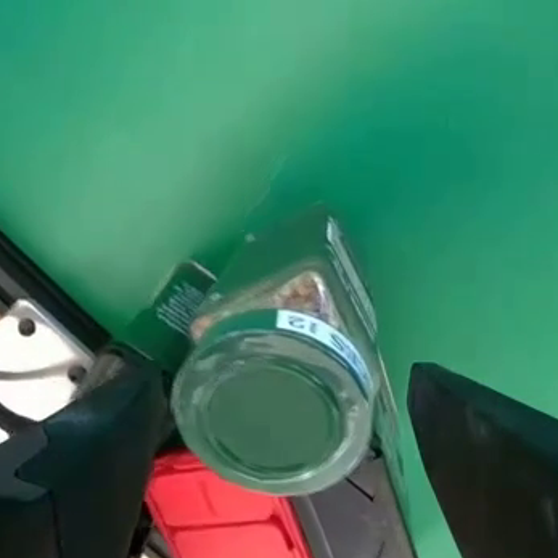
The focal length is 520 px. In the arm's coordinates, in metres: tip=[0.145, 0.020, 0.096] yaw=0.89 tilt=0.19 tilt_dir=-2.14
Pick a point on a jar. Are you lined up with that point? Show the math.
Jar: pixel (279, 383)
Where the gripper would land: (274, 375)
Offset right in the image ≈ 0.000 m
Offset up in the image ≈ -0.002 m
Image right, in the arm's axes = (cos(yaw), sin(yaw)) = (cos(0.89), sin(0.89)) = (0.629, 0.777)
Image up, in the arm's axes = (-sin(yaw), cos(yaw)) = (-0.777, 0.629)
Move = offset right × image right + offset up × image up = 0.000 × (0.629, 0.777) + (-0.002) × (-0.777, 0.629) = (0.002, -0.001) m
New position = tip + move = (0.145, 0.020) + (0.002, -0.001) = (0.147, 0.019) m
Distance to move = √(0.002² + (-0.001)²) = 0.002 m
Lined up (within 0.02 m)? 0.002 < 0.02, so yes
